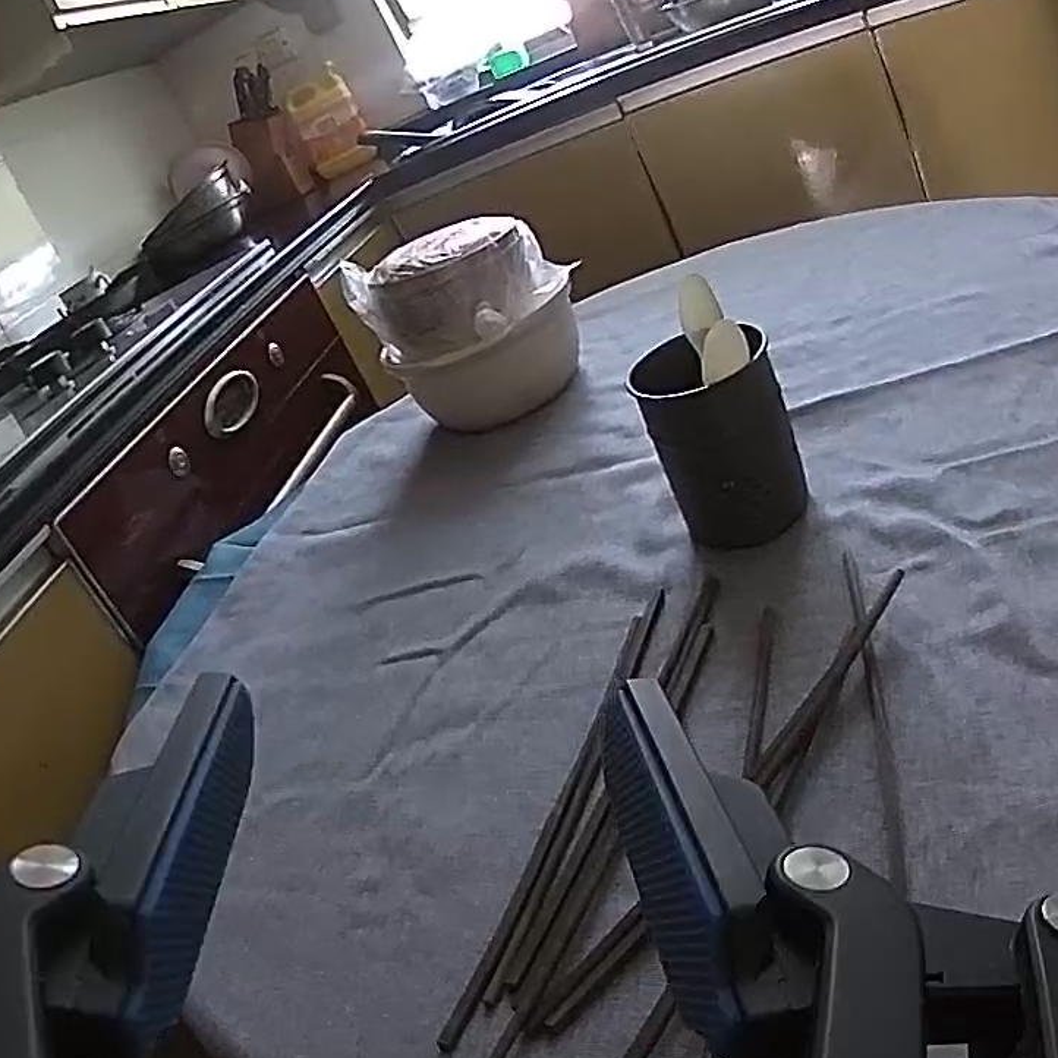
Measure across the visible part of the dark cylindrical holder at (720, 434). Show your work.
True size ≈ 11.8 cm
Opposite edges: (691, 344), (751, 546)
Apparent size = √((751 − 691)² + (546 − 344)²) = 211 px
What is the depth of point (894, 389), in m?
0.52
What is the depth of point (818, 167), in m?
1.25
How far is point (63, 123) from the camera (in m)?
1.65
